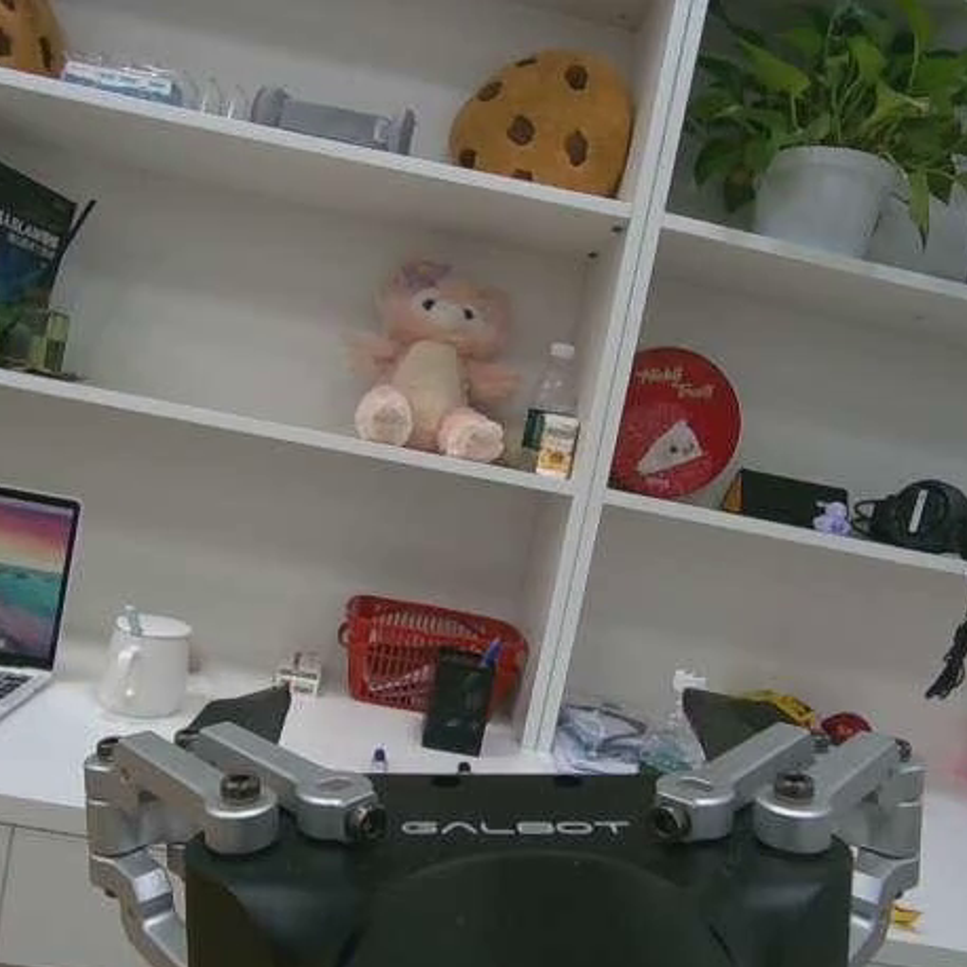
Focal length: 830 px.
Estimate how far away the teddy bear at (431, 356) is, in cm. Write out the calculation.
Physical size ≈ 22.6 cm
Edges: (353, 342), (515, 372)
Apparent size = √((515 − 353)² + (372 − 342)²) = 165 px
Distance from the camera = focal length × physical size ÷ apparent size = 830 × 22.6 ÷ 165 = 113.7 cm
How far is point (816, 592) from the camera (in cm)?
130.3
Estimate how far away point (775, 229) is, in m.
1.065
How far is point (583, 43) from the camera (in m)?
1.213
